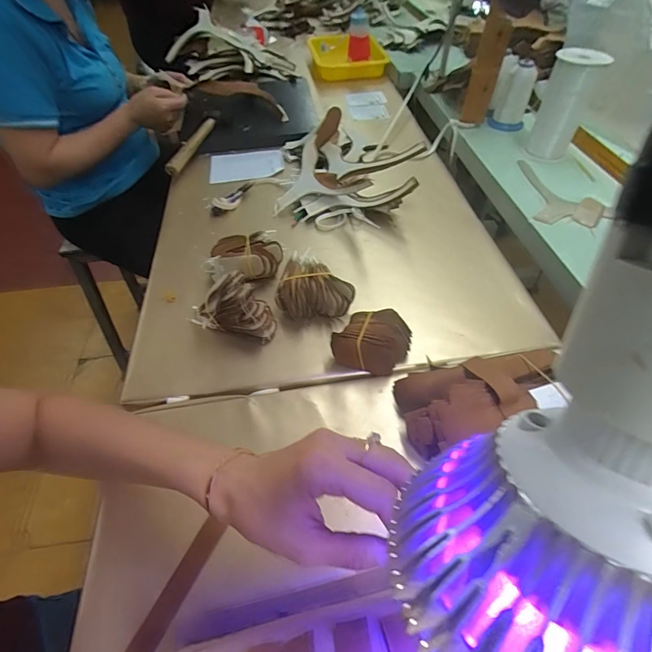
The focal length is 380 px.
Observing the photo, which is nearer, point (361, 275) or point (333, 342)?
point (333, 342)

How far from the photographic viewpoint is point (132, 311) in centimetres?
140.2

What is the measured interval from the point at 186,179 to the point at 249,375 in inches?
16.81

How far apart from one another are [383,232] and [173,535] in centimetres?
48.7

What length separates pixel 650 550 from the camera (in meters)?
0.070

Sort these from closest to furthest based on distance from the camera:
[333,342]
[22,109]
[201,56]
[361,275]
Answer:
[333,342], [361,275], [22,109], [201,56]

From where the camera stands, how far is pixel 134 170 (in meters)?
0.811

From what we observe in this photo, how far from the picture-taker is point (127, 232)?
2.676 feet

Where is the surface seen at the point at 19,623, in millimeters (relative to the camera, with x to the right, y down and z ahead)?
(-284, 276, 354)

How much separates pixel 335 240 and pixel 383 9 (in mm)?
963

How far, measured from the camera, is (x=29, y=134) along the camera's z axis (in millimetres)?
619

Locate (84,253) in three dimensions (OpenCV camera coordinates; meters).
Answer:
(-0.570, -0.171, 0.901)

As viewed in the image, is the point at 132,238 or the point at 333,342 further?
the point at 132,238

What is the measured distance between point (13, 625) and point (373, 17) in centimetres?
144.5

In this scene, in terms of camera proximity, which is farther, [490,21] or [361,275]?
[490,21]

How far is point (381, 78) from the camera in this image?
3.193 feet

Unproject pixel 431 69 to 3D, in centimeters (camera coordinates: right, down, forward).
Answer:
(23.9, -58.3, 86.6)

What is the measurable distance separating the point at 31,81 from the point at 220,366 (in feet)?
1.888

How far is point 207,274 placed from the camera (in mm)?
534

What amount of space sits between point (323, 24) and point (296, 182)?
0.855 m

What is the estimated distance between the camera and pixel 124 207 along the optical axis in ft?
2.665

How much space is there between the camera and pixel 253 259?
510 mm

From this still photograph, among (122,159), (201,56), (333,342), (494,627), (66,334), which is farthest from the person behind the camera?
(66,334)
